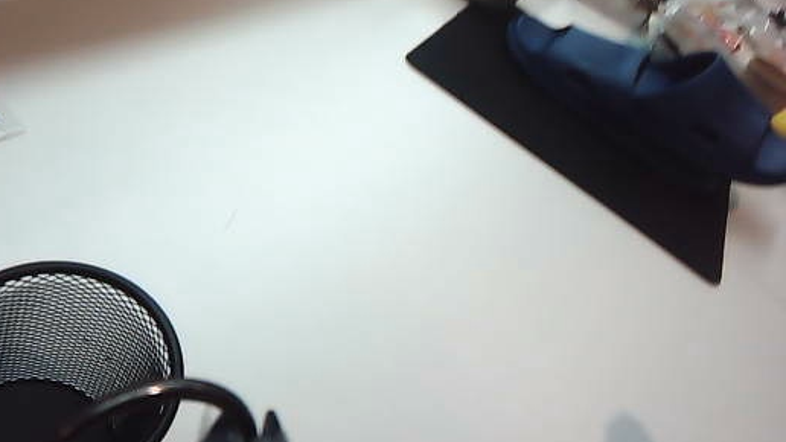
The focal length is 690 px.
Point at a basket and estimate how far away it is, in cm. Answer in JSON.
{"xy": [47, 380], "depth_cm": 33.5}
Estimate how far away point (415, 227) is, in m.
0.530
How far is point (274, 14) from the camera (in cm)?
66.2
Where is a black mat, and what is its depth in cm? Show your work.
Pixel: (573, 153)
Endpoints: (442, 27), (724, 234)
Span in the image = sqrt((724 - 442)**2 + (234 - 27)**2) = 350 px
Actual span ~ 36.2 cm
Distance = focal length * actual span / span in the image = 690 * 36.2 / 350 = 71.4 cm
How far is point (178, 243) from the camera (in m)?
0.432
